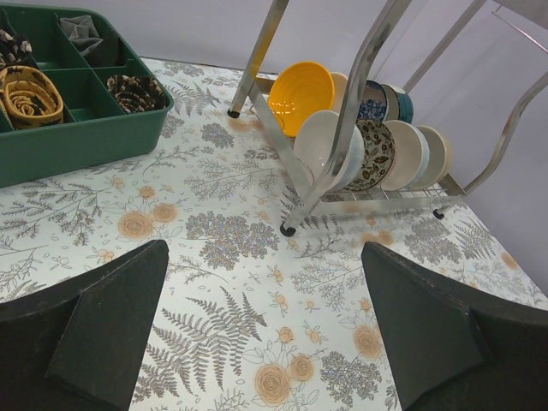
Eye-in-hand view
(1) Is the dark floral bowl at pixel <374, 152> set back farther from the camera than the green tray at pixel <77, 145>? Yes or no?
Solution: Yes
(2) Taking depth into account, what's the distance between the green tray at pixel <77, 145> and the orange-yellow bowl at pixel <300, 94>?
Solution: 35.2 centimeters
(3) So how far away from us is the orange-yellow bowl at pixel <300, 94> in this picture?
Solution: 56.7 centimeters
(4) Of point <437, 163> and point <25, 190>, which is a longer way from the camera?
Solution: Point <437, 163>
